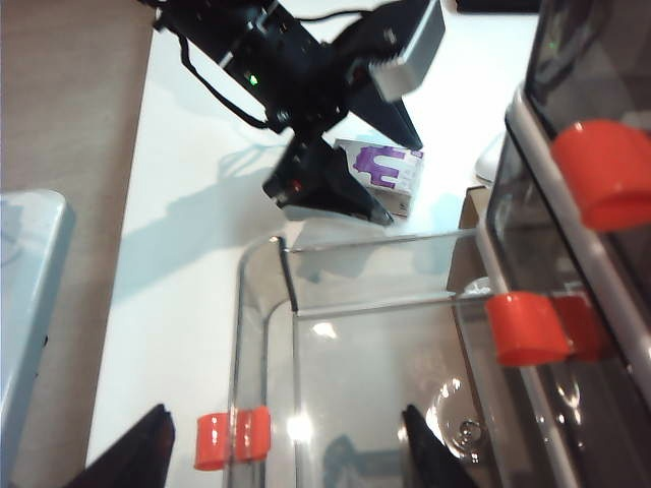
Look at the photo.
How far is the point at <40, 28> from me, looking through this camera? Roughly is fine. -> around 94 inches
Can you estimate how far the point at <64, 473> is from the point at <477, 398>? Roughly is fine. -> around 43 inches
quick check: the point at <196, 289> or the point at <477, 398> closer to cam? -> the point at <477, 398>
Report the depth value at the point at <358, 26>. Roughly is fine. -> around 10 inches
I need to know which is nearer the camera, the point at <64, 473> or the point at <500, 103>. -> the point at <500, 103>
how far is it the point at <500, 103> to the point at <358, 26>
Roughly is fine. -> around 10 inches
Tell me how far into the scene the point at <160, 389> sits, measured from the camera. Roughly is fine. -> around 11 inches
